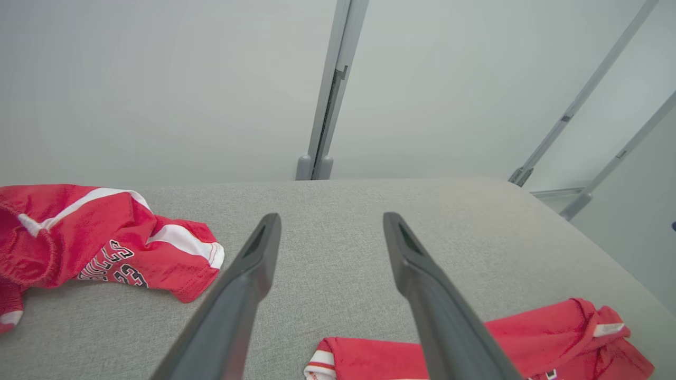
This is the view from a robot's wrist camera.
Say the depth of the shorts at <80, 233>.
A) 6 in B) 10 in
B) 10 in

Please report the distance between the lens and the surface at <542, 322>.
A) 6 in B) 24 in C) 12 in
C) 12 in

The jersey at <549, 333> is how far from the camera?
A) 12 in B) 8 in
A) 12 in

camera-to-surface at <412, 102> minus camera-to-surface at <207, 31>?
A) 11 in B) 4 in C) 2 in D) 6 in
A) 11 in

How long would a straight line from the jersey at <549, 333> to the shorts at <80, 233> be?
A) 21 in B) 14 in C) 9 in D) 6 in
A) 21 in

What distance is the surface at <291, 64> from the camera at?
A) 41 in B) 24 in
B) 24 in

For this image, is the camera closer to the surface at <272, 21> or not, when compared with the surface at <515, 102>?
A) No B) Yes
B) Yes

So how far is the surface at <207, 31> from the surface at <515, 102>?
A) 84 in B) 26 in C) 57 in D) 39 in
D) 39 in

